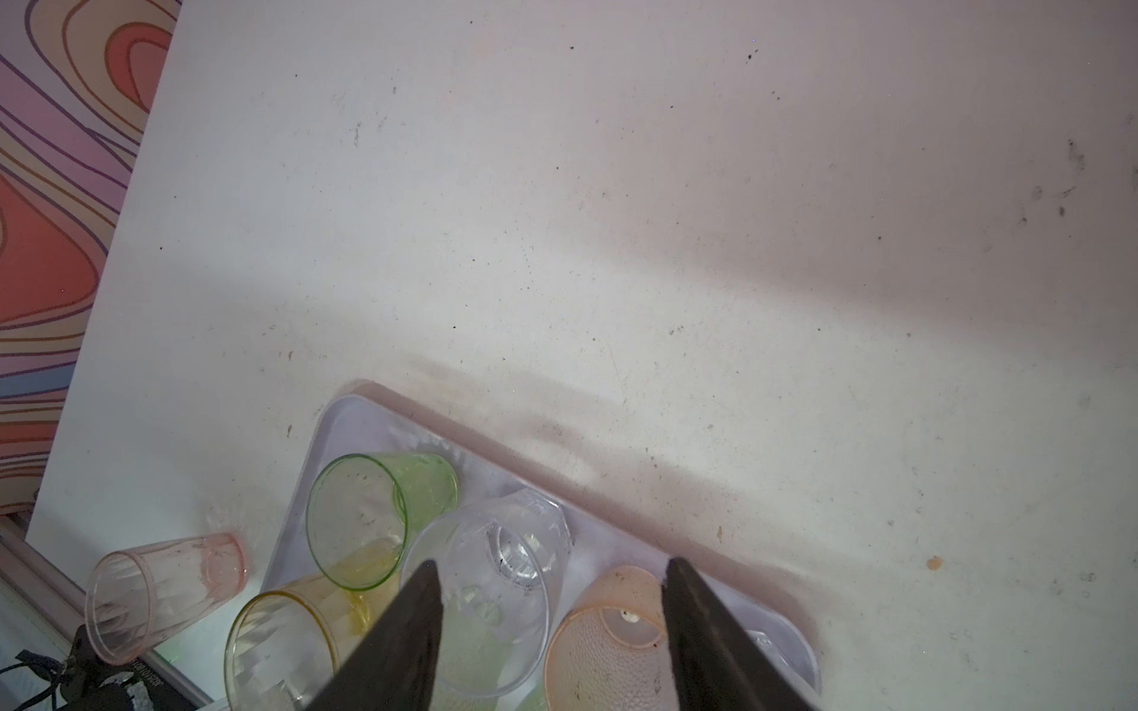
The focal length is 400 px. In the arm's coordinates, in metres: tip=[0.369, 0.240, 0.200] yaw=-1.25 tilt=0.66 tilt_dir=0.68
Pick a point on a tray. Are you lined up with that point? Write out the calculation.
Tray: pixel (357, 425)
Where the gripper would land if it went straight down: (624, 476)
Gap right in the image ≈ -0.219 m
Gap up in the image ≈ 0.029 m
Image right, in the arm's axes = (cos(yaw), sin(yaw)) = (cos(-1.25), sin(-1.25)) = (0.315, -0.949)
Image up, in the arm's axes = (-sin(yaw), cos(yaw)) = (0.949, 0.315)
Move = gap right × image right + gap up × image up = -0.219 × (0.315, -0.949) + 0.029 × (0.949, 0.315) = (-0.041, 0.217) m
New position = tip + move = (0.369, 0.240) + (-0.041, 0.217) = (0.328, 0.457) m
Length of the move = √((-0.041)² + 0.217²) = 0.221 m
Lined up (within 0.02 m)? 0.221 ≥ 0.02, so no
